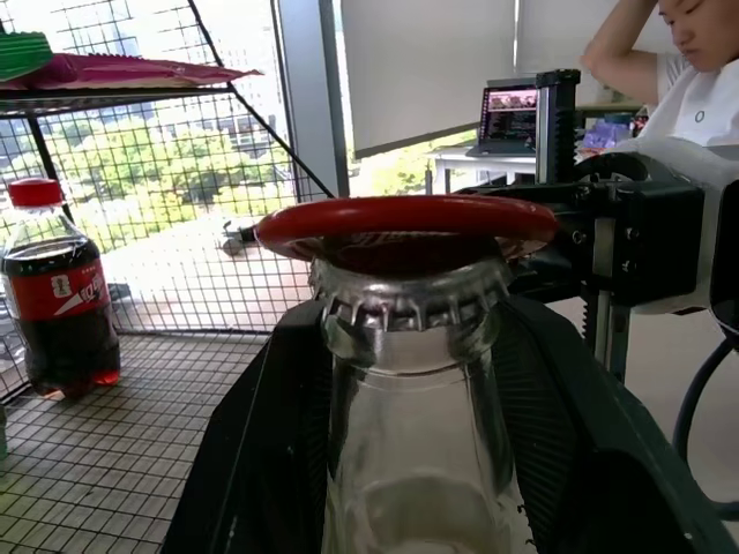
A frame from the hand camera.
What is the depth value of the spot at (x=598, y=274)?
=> 16 cm
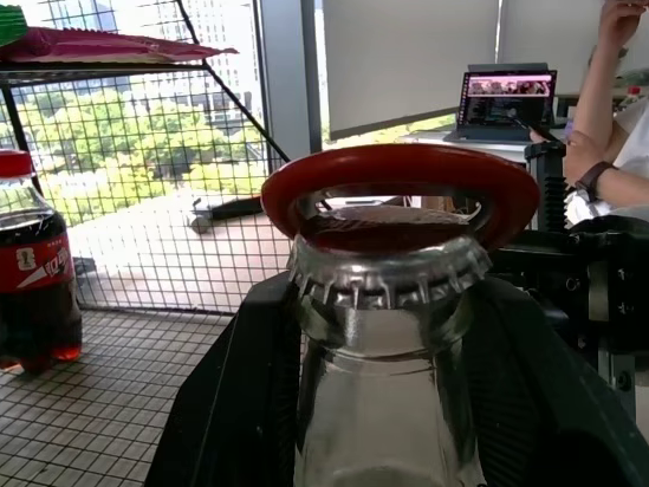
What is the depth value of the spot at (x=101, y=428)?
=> 28 cm
